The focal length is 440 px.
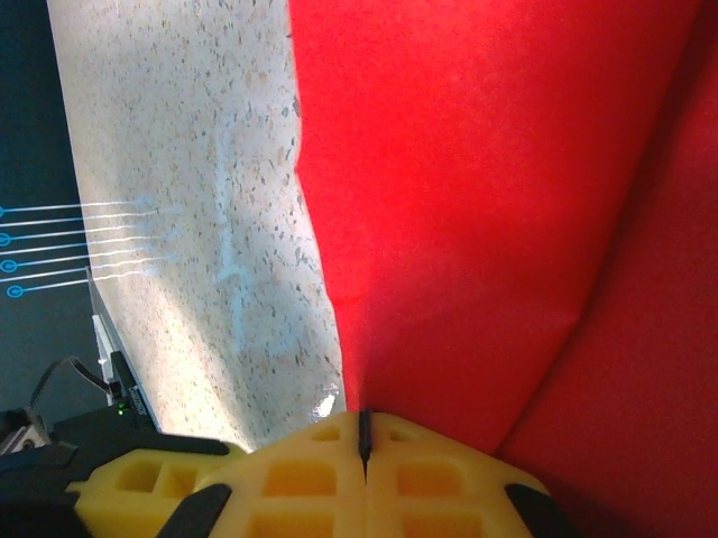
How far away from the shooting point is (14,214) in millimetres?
540

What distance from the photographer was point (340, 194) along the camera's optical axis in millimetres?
90

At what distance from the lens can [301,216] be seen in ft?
0.364

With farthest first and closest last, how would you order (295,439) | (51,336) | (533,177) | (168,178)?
(51,336)
(168,178)
(295,439)
(533,177)

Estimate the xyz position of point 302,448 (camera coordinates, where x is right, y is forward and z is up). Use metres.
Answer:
(-0.010, 0.073, -0.029)

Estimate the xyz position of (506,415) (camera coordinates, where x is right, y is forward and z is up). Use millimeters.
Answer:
(23, 67, -22)

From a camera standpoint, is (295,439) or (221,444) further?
(221,444)

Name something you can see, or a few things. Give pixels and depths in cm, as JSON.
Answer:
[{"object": "broad red panel", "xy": [482, 202], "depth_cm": 6.2}]

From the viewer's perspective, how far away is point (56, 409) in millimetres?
637

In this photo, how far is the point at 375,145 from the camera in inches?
3.10

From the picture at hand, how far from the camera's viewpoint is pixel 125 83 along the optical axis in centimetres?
23.9

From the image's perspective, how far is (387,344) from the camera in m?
0.083

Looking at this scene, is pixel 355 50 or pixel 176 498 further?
pixel 176 498

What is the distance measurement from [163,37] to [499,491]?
19.5 centimetres

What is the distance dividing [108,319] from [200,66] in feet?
1.511

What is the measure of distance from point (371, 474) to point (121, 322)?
1.382 ft

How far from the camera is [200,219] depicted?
0.175 metres
